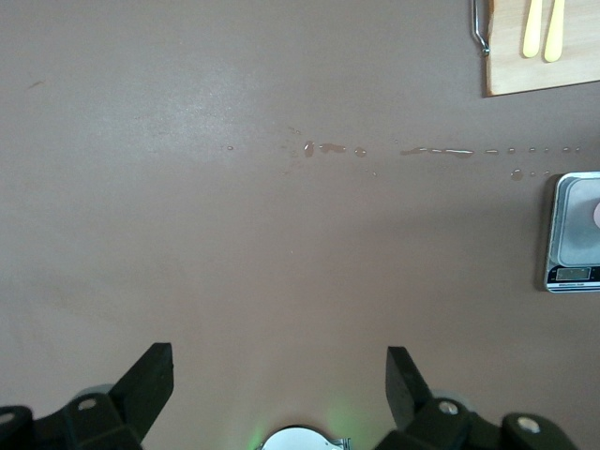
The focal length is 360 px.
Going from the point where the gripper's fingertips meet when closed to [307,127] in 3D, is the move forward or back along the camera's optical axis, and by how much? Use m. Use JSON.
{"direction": "forward", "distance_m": 0.412}

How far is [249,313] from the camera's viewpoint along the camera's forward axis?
0.660 metres

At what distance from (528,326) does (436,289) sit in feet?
0.616

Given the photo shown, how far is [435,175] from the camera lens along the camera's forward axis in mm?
591

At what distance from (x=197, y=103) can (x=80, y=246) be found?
0.328 m

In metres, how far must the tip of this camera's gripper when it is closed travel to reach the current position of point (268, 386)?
0.589

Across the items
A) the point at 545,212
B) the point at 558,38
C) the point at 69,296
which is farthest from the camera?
the point at 69,296

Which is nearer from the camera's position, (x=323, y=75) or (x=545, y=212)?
(x=323, y=75)

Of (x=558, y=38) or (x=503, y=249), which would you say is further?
(x=503, y=249)

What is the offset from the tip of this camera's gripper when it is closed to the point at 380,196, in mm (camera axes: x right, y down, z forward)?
(138, -116, 438)

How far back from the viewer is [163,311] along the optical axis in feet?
2.179

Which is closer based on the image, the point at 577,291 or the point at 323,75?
the point at 323,75

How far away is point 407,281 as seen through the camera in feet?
2.093

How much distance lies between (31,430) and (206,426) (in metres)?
0.724

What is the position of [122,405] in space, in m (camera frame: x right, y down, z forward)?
(-0.057, 0.055, 0.113)

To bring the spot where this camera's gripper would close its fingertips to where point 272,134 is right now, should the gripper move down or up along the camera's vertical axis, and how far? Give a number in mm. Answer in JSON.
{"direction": "up", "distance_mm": 213}

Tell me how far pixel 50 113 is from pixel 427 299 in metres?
0.704

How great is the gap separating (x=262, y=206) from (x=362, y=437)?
50.3cm

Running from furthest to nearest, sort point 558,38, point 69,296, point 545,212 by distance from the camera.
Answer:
point 69,296, point 545,212, point 558,38

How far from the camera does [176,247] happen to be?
633 millimetres

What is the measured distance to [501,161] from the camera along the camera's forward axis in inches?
22.92

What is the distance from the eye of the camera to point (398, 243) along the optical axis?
62.1 cm

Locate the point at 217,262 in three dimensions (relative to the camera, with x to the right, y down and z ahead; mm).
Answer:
(-151, 59, 638)

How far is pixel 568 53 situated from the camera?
1.728ft

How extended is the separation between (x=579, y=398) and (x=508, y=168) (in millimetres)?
476

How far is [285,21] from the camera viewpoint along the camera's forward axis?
1.767 ft

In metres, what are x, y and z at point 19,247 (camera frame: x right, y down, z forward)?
(-0.504, 0.034, 0.639)
